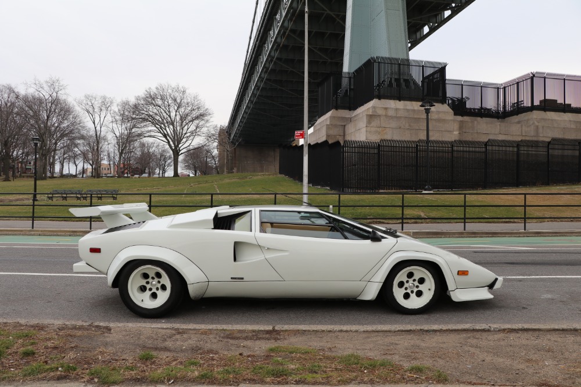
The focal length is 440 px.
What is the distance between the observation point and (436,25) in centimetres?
4175

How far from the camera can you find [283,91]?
59.4 meters

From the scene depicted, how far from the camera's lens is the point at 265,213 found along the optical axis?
553 centimetres

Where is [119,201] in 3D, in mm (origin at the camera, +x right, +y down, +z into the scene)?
(-9576, 440, 24500)

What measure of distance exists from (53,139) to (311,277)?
7361 cm

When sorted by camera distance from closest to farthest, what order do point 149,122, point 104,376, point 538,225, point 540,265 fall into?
point 104,376, point 540,265, point 538,225, point 149,122

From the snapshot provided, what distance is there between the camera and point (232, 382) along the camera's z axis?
3.18m

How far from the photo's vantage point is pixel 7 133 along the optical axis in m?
65.8

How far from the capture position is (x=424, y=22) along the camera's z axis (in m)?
41.6

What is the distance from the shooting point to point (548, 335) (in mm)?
4422

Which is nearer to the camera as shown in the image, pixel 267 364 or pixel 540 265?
pixel 267 364

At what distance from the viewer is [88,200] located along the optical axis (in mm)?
26859

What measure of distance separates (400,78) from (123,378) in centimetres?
2613

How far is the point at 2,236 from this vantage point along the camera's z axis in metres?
13.8

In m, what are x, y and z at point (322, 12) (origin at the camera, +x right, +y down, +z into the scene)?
(2.78, -15.58, 37.56)

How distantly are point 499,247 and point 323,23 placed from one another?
113 ft

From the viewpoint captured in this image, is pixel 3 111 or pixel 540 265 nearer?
pixel 540 265

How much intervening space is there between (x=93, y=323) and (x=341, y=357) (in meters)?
2.76

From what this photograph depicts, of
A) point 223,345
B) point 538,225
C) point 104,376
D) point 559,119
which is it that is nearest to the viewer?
point 104,376

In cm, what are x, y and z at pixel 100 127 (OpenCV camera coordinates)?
(-3348, -1164, 7700)

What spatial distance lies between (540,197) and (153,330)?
2086cm

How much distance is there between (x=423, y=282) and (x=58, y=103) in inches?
2699

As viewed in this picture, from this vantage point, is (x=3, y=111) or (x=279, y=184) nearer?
(x=279, y=184)
